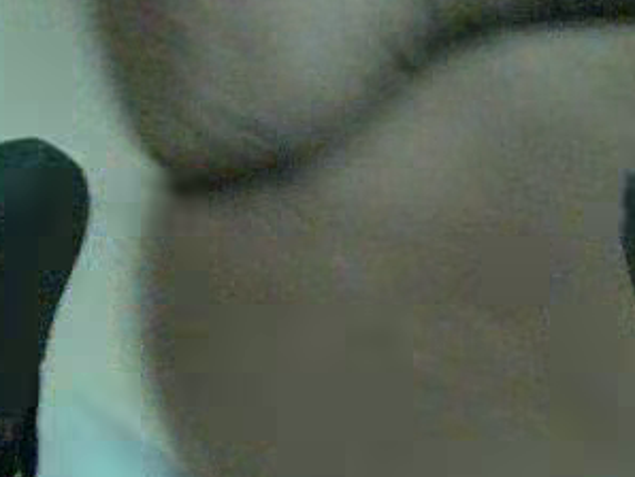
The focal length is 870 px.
(1) How far from the camera would you say pixel (160, 179) is?
Options: 56.1 cm | 110.1 cm | 215.9 cm | 28.6 cm
Solution: 56.1 cm
(2) Which one is closer up, pixel (523, 331) or pixel (252, 152)?
Options: pixel (252, 152) | pixel (523, 331)
Solution: pixel (523, 331)
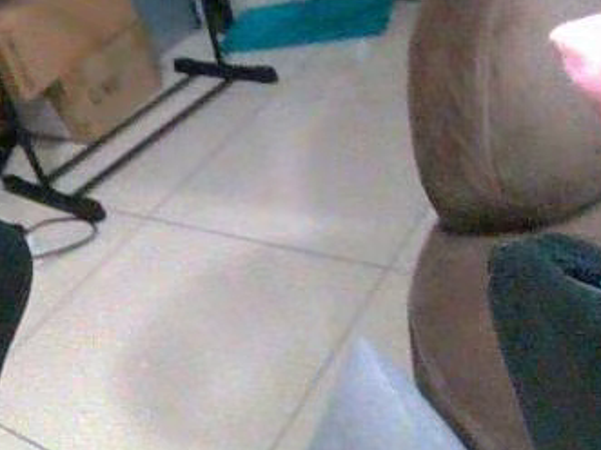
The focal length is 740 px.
(3) How far from the camera would you say pixel (460, 19) is?
Options: 69.3 cm | 40.1 cm
Solution: 69.3 cm
(4) Which one is closer up, pixel (251, 447) or pixel (547, 202)?
Options: pixel (251, 447) | pixel (547, 202)
Solution: pixel (547, 202)
